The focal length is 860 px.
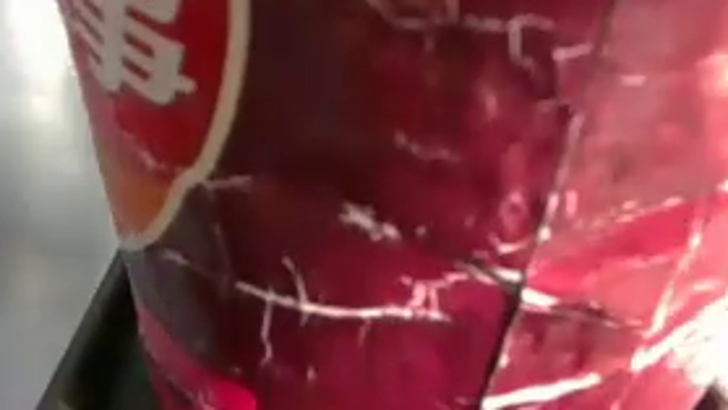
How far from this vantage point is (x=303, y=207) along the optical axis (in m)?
0.046

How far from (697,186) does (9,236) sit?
27.8 centimetres

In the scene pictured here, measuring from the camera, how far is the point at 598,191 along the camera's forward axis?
4.4 centimetres

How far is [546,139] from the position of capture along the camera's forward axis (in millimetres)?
42

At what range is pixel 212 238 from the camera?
0.049 metres

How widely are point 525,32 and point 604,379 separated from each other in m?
0.026

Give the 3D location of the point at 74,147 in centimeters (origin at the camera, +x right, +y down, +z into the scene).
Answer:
(-11.3, -2.2, 32.4)

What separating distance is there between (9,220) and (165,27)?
0.901 ft

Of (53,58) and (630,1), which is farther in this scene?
(53,58)

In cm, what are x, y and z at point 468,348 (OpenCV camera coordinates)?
(0.6, 0.9, 5.2)

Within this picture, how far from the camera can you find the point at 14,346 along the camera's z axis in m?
0.254

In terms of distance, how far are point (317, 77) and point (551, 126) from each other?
1.1 centimetres

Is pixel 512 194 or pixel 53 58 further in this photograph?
pixel 53 58

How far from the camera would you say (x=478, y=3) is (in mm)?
37

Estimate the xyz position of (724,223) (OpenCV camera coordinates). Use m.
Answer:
(0.019, 0.001, 0.048)

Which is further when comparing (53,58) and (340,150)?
(53,58)

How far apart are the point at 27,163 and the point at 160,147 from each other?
11.45 inches

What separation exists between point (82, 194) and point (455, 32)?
0.952ft

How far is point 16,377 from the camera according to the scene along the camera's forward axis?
0.809 feet

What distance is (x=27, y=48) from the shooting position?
1.185 ft

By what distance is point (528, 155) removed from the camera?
0.139ft
